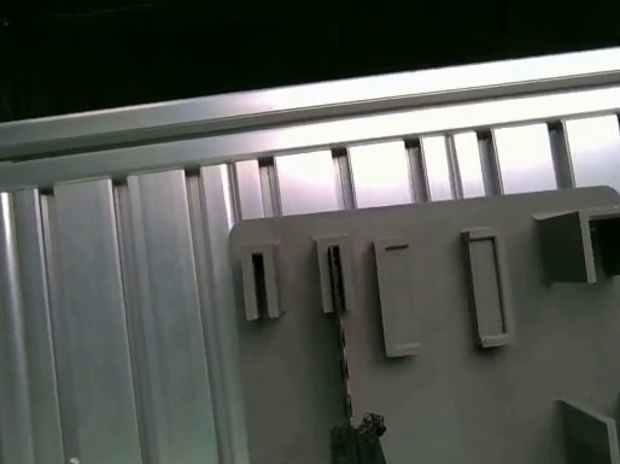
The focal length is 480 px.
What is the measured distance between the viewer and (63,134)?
25.3 centimetres

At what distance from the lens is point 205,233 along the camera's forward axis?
25.2 cm

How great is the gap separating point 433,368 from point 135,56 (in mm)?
967

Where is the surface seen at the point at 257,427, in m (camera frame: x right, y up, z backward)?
(-0.026, -0.099, -0.240)

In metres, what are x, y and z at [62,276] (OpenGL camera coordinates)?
(-0.130, -0.023, -0.250)

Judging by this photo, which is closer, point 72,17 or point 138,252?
point 138,252

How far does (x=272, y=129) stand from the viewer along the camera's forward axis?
25.9cm

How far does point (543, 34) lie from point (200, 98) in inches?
39.55

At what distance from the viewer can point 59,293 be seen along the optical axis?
25.0cm

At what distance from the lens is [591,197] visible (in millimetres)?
248

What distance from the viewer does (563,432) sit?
236mm

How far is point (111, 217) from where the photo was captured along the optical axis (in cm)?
25.2

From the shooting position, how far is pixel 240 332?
0.243 m

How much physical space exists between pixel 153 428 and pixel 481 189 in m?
0.212

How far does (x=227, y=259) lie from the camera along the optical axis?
9.84 inches

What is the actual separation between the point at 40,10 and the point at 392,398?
3.663 feet

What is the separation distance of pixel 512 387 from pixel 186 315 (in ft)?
0.562

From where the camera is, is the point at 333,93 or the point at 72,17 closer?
the point at 333,93

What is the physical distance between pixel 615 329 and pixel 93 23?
1.088m

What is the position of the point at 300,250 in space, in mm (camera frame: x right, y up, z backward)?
(-5, -9, -245)

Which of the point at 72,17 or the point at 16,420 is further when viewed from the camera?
the point at 72,17
